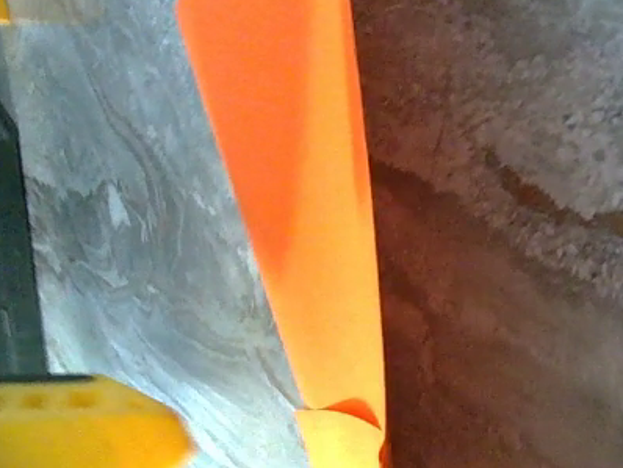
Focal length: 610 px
Tell me the distance from the viewpoint to point x=324, y=24.
0.122 m.
What's the camera's distance to point x=24, y=199?
0.384 m.
What's the camera's distance to point x=255, y=100?
0.143 m.
Depth of point x=442, y=66 from the viewer?
0.101 m.
Which one's further back, point x=349, y=360 or point x=509, y=432?
Point x=349, y=360.
what is distance between point x=255, y=100 and point x=324, y=24
0.028 m.
please estimate depth for point x=370, y=39
0.114 m.
How much is the distance from point x=370, y=39 to point x=442, y=66?
0.018 m.
